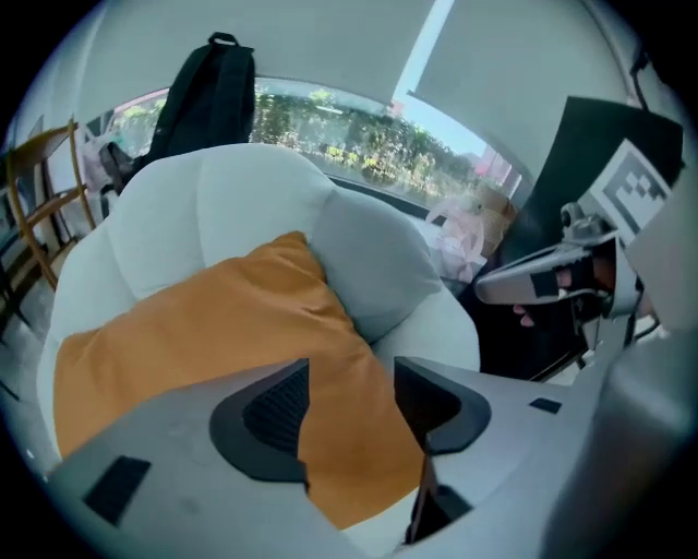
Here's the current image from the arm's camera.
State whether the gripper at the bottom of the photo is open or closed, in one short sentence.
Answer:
The gripper is open.
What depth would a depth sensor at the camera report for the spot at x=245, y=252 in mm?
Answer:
The z-distance from the camera to the spot at x=245, y=252 is 230 mm.
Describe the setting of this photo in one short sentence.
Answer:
It is an indoor room with a padded chair in front of a window with its blinds partly lowered.
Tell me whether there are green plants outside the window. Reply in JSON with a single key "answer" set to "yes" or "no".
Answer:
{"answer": "yes"}
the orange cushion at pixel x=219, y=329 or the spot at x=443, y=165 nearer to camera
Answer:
Of the orange cushion at pixel x=219, y=329 and the spot at x=443, y=165, the lower depth value goes to the orange cushion at pixel x=219, y=329.
